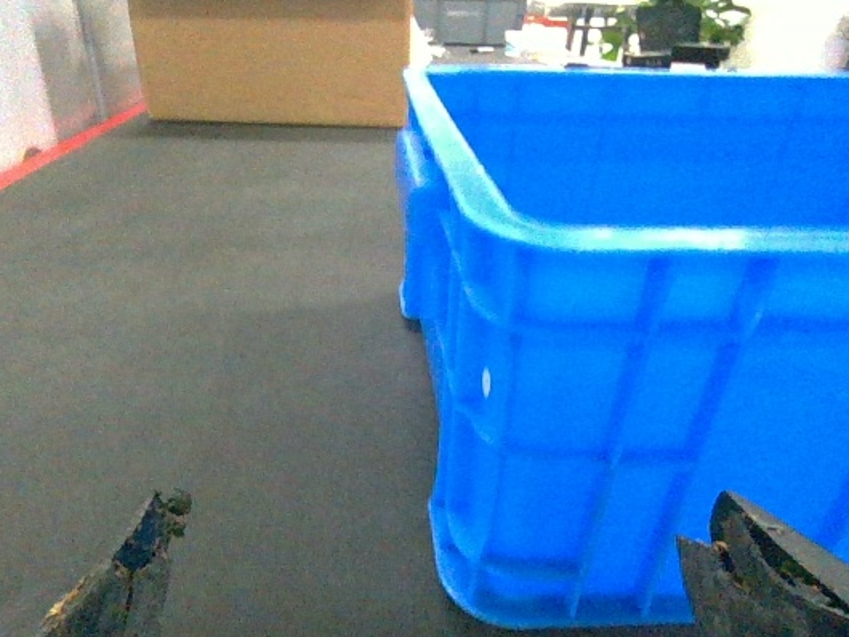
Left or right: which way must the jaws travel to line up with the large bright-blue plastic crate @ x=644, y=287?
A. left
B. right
B
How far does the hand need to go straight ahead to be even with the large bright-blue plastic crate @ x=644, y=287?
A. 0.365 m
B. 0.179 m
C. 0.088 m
C
